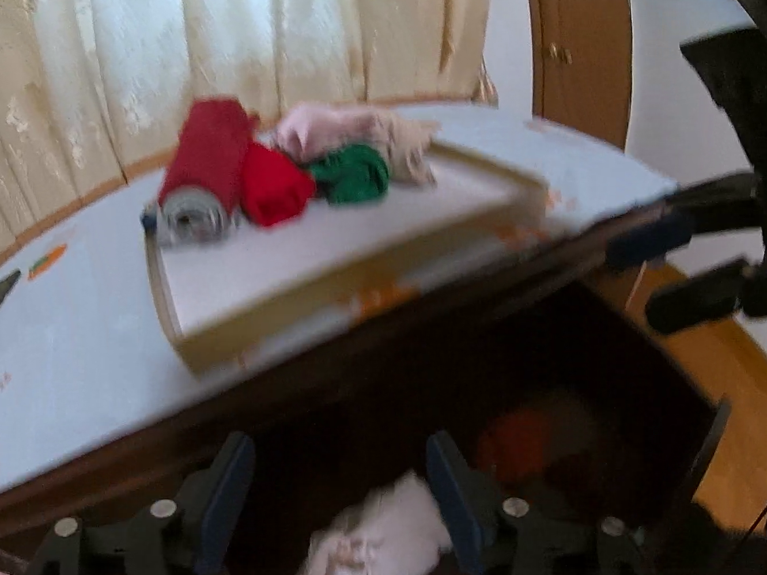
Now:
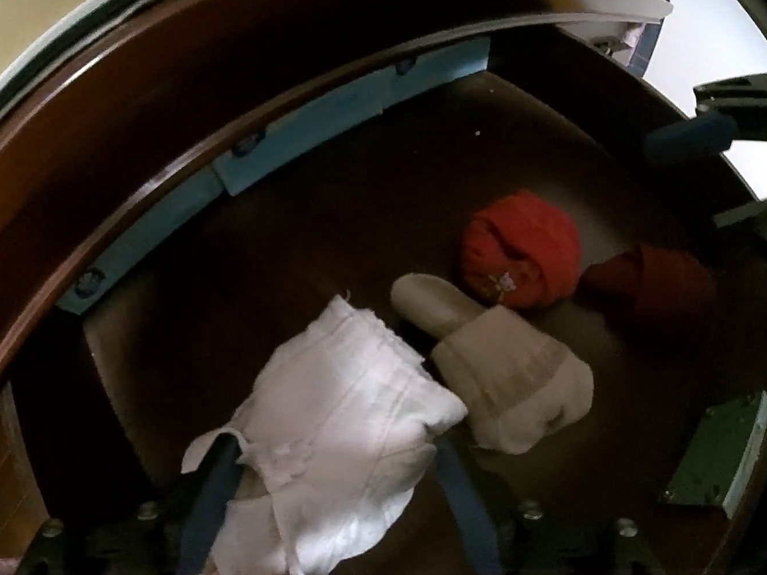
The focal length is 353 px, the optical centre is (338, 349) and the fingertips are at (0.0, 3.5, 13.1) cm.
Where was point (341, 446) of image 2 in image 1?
[398, 545]
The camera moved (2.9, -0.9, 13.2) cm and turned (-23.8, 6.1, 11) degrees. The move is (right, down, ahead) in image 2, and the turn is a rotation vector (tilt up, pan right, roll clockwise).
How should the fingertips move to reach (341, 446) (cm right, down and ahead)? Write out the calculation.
In image 1: (398, 545)
Lens distortion: too large to triangulate
Depth ≈ 10.2 cm
Right of the camera = (x − centre x) × depth ÷ focal length = (341 − 338) × 10.2 ÷ 353 = 0.1 cm
Down from the camera = (y − centre y) × depth ÷ focal length = (446 − 349) × 10.2 ÷ 353 = 2.8 cm
From the fingertips = (right, down, depth) − fingertips = (0.1, 2.8, 10.2) − (0.0, 3.5, 13.1) = (0.1, -0.7, -2.9) cm
Between the fingers? maybe
